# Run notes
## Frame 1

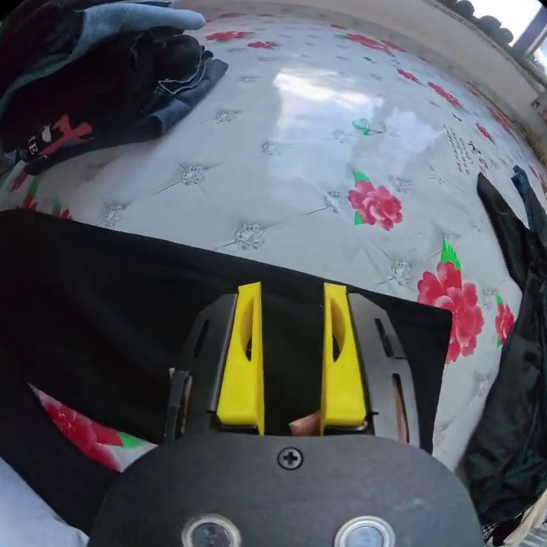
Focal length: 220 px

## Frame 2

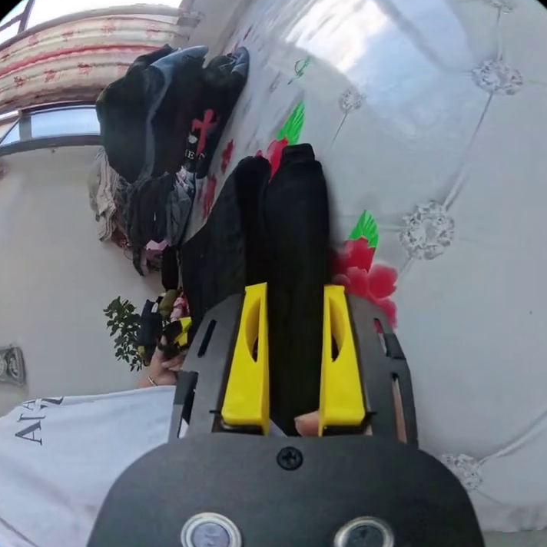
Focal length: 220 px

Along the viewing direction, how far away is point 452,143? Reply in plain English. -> Roughly 0.099 meters from the viewpoint.
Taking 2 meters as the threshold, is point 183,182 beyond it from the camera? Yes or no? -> No.
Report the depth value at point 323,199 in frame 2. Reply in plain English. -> Looks like 0.185 meters.
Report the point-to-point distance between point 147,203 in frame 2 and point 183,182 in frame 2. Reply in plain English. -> Looks like 0.211 meters.
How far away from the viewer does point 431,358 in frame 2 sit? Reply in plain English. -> 0.112 meters.
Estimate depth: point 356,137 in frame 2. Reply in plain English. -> Roughly 0.172 meters from the viewpoint.
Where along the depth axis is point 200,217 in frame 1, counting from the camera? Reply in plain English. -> Somewhere near 0.280 meters.
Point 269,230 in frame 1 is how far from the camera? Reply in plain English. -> About 0.280 meters from the camera.
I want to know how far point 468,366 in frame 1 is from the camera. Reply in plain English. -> About 0.243 meters.
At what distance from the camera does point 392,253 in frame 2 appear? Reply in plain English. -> Looks like 0.145 meters.
